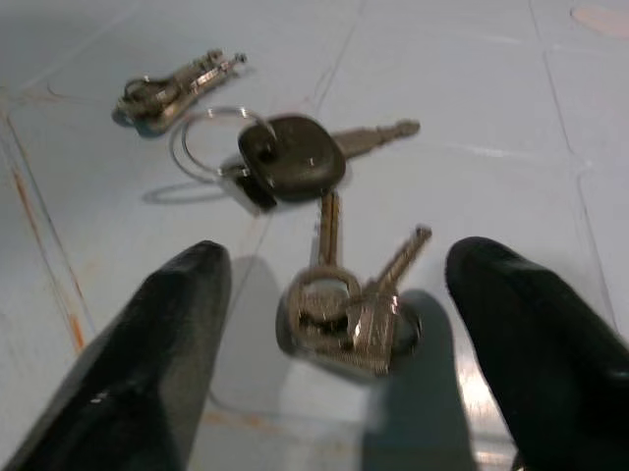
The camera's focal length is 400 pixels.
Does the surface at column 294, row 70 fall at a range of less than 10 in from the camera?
yes
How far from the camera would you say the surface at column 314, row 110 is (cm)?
I'd estimate 15.8 cm.
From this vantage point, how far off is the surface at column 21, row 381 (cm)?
About 8.6 cm from the camera.
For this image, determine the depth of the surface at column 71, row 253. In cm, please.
Looks like 10.9 cm.
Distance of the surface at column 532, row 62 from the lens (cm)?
20.7 cm, roughly.
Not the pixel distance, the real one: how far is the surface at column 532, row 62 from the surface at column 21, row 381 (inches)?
I get 9.7 in.
